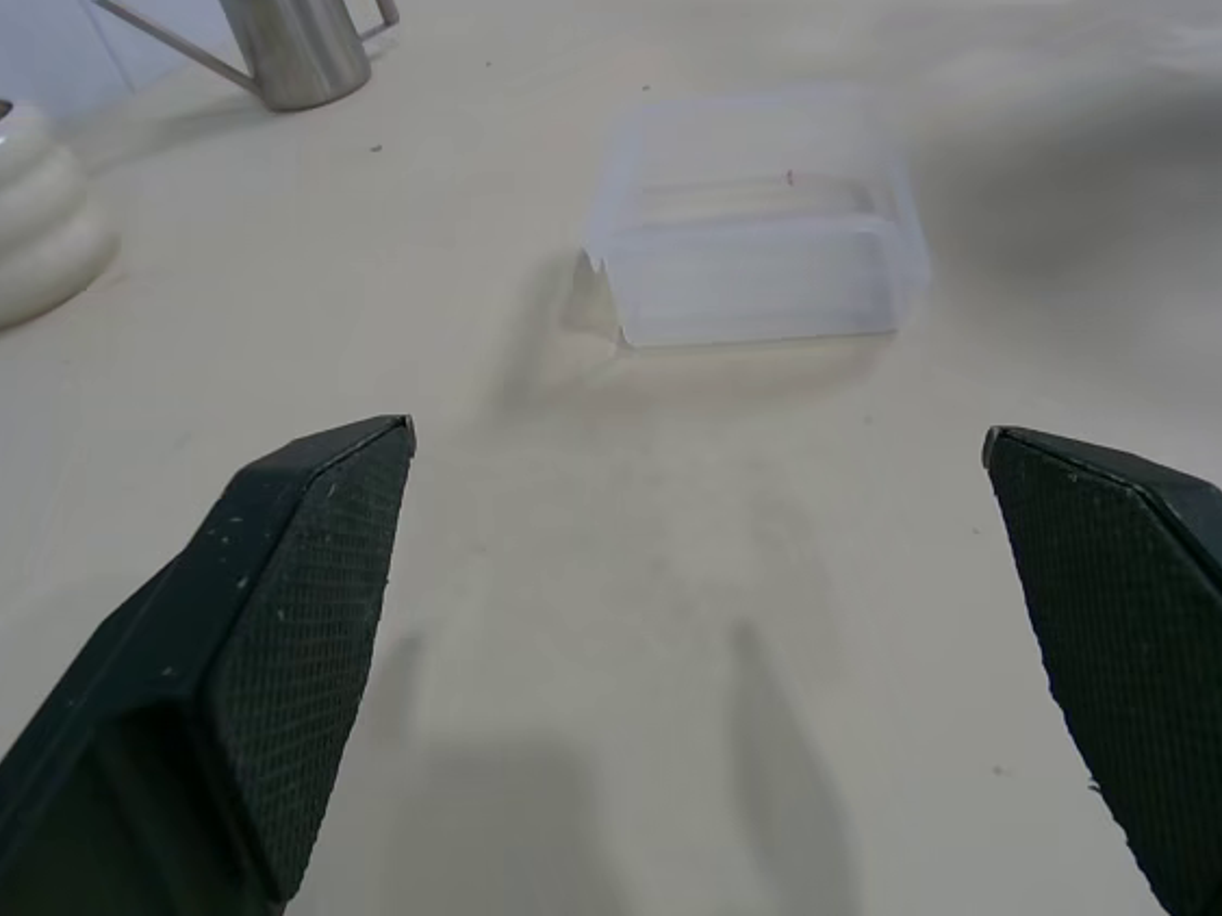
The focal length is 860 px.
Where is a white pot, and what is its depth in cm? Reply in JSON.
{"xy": [14, 224], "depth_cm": 38.8}
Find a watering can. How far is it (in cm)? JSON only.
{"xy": [287, 27], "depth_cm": 51.7}
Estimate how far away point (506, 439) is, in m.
0.284
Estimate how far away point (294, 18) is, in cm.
51.6
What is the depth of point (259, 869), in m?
0.065
